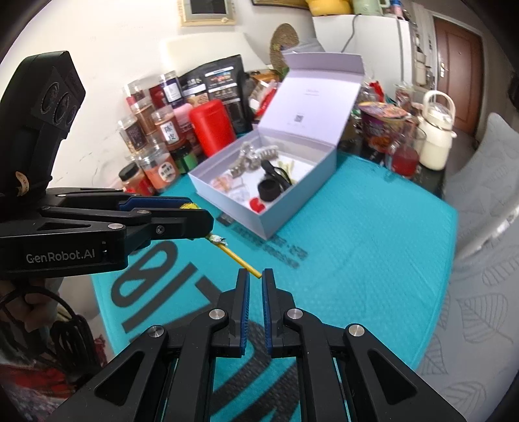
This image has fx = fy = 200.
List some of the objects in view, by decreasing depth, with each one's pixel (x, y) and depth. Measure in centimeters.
spice jar: [185, 158], 50.9 cm
black food pouch: [194, 88], 49.8 cm
spice jar: [182, 113], 48.4 cm
black food pouch: [224, 79], 47.1 cm
red plastic container: [211, 121], 46.9 cm
spice jar: [159, 167], 45.0 cm
spice jar: [170, 83], 43.4 cm
spice jar: [135, 91], 42.9 cm
spice jar: [164, 119], 42.7 cm
spice jar: [131, 132], 42.0 cm
spice jar: [143, 109], 41.3 cm
white cardboard box: [307, 117], 40.0 cm
glass cup: [402, 156], 30.7 cm

